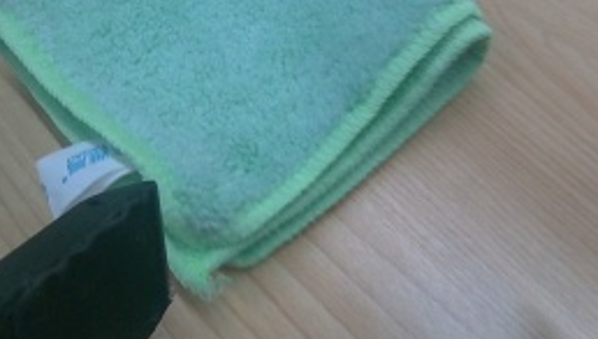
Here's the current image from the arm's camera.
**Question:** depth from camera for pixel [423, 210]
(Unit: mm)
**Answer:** 149

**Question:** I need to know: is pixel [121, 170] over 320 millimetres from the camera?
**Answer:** No

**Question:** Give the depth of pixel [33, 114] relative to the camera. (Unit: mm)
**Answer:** 191

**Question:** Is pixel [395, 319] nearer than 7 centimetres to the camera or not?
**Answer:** No

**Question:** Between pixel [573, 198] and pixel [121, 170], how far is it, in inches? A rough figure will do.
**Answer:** 5

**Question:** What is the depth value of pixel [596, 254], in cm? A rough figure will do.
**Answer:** 13

